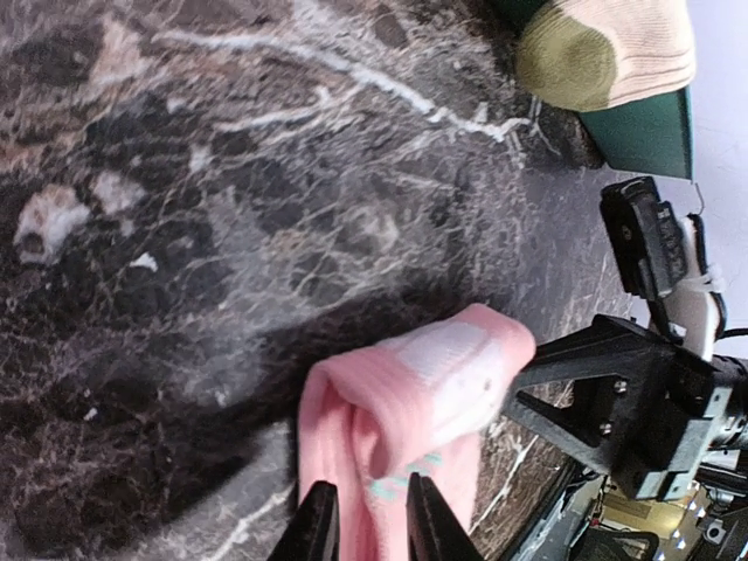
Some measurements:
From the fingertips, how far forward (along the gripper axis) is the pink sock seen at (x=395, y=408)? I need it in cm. ~1.3 cm
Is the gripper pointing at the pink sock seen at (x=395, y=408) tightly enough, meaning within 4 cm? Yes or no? yes
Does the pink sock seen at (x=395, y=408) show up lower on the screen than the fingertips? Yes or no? no
